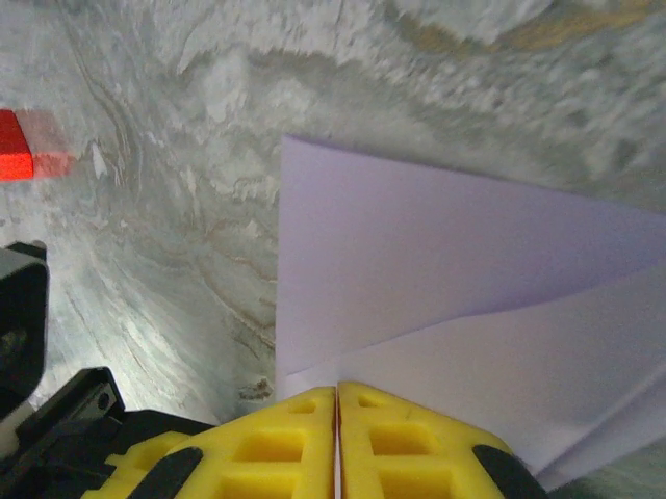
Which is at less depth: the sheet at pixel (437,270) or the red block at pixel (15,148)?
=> It's the sheet.
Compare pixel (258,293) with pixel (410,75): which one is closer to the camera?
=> Pixel (410,75) is closer.
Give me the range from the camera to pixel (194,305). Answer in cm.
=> About 15.4 centimeters.
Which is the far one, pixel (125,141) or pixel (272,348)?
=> Pixel (125,141) is further.
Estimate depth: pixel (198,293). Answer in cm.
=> Roughly 14.9 centimeters.
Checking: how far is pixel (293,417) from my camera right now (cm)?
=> It's 7.4 centimeters away.
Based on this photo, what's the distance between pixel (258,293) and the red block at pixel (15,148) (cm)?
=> My estimate is 34.8 centimeters.
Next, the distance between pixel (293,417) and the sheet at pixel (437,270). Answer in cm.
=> ~3.7 centimeters
